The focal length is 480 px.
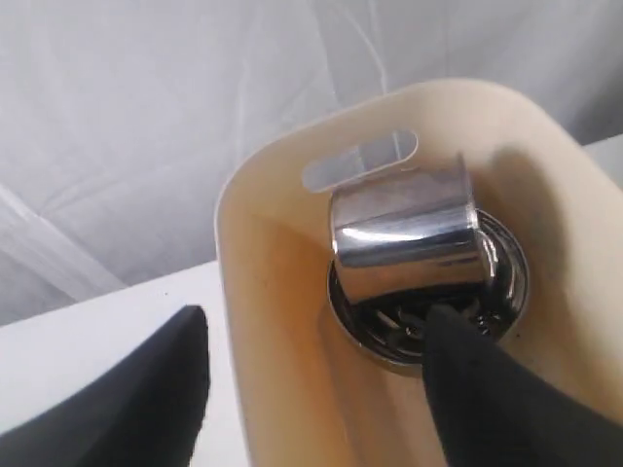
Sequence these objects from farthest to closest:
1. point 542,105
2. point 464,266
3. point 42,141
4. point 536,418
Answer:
point 542,105
point 42,141
point 464,266
point 536,418

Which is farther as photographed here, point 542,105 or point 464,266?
point 542,105

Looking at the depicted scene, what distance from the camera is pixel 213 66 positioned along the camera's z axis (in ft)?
1.132

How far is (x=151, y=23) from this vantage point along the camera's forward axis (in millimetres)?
312

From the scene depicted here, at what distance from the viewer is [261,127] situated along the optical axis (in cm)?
39.5

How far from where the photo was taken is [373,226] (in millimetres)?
276

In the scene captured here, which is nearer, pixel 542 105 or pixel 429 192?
pixel 429 192

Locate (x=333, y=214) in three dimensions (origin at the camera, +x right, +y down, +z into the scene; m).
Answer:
(0.014, 0.002, 0.291)

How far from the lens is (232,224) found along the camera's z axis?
0.856 feet

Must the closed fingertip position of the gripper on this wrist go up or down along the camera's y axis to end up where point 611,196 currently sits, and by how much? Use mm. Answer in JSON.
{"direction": "up", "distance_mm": 39}

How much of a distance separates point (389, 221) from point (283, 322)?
85mm

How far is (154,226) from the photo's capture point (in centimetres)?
45.3

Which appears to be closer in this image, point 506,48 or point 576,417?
point 576,417

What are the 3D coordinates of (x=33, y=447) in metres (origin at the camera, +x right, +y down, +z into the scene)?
(-0.036, 0.030, 0.062)

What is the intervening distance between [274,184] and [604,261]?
177mm

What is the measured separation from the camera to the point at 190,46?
0.329 m

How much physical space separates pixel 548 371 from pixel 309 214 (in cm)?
17.1

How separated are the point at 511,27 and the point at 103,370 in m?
0.428

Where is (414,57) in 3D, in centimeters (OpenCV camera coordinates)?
(8.3, -12.2, 38.1)

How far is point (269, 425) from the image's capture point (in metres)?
0.195

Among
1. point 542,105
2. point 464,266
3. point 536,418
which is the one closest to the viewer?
point 536,418

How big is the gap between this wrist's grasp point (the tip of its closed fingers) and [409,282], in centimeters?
15.9

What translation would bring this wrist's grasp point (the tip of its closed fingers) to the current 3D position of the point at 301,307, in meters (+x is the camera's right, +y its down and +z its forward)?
(-0.007, 0.033, 0.206)

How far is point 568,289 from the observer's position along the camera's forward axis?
261 millimetres

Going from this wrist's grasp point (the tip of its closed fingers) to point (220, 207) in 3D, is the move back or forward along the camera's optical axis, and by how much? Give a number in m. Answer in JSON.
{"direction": "forward", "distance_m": 0.136}

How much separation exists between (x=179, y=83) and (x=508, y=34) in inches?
10.39
